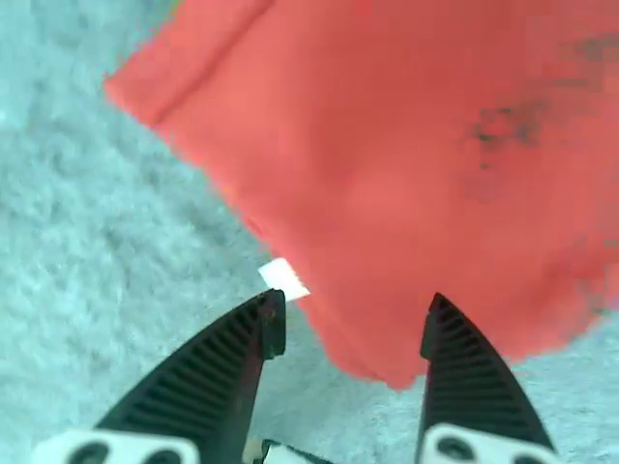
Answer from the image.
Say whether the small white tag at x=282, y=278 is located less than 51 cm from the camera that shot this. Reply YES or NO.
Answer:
YES
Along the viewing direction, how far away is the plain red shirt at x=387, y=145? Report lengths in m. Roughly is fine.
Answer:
The plain red shirt at x=387, y=145 sits about 0.18 m away.
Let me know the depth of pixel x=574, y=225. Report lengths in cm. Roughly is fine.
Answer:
It's 19 cm away.
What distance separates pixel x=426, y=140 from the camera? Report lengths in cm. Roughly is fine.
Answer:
Looks like 18 cm.
